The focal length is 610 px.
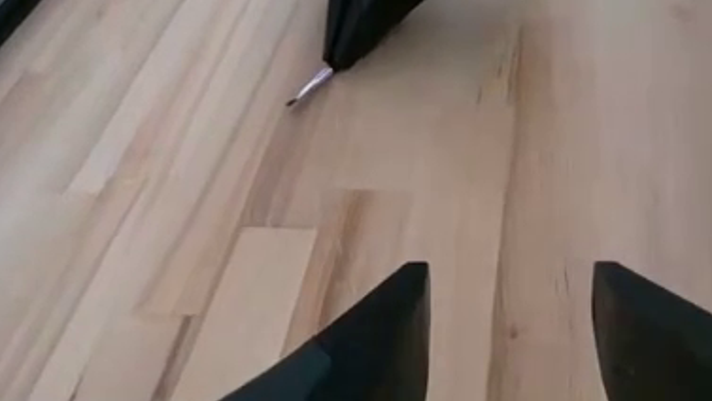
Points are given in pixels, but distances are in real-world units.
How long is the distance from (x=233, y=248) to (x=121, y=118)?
5.65 inches

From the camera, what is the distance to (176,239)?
34.0 centimetres

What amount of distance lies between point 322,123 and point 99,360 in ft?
0.541

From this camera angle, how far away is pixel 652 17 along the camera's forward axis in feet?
1.161

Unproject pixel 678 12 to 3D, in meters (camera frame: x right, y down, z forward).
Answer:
(0.200, -0.117, 0.351)

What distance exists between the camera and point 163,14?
0.479m

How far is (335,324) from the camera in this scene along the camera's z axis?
82 mm

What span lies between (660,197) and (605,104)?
0.223 feet

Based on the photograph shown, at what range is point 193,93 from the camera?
411 mm

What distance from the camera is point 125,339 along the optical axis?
30.9 centimetres

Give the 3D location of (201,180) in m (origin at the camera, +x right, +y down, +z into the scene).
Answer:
(-0.085, -0.011, 0.361)

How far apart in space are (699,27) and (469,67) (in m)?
0.142

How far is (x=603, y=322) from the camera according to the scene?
0.300ft

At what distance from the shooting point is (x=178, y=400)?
0.283 meters

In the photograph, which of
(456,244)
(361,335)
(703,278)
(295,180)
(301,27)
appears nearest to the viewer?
(361,335)

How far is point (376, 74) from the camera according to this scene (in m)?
0.382

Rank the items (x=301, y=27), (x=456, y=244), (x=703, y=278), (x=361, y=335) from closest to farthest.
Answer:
(x=361, y=335), (x=703, y=278), (x=456, y=244), (x=301, y=27)

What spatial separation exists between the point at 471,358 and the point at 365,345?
196 mm

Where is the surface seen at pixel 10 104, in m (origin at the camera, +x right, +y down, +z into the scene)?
(-0.228, -0.064, 0.449)

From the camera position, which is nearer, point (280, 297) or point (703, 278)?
point (703, 278)

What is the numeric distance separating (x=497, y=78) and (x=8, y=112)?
324mm

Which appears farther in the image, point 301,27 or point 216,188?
point 301,27

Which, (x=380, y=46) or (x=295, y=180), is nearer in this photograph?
(x=295, y=180)
